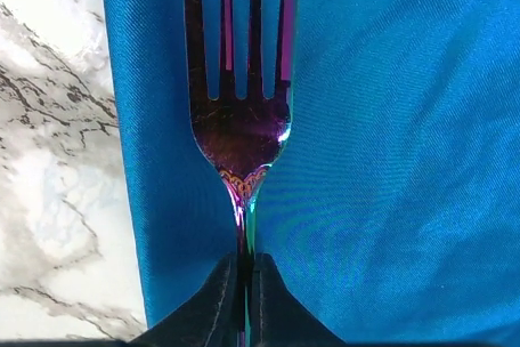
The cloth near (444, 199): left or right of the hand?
Right.
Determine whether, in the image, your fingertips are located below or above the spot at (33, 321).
Above.
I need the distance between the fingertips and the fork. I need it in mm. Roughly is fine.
51mm.
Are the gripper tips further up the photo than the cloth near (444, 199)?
No.
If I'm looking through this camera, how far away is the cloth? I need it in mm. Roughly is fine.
148mm.
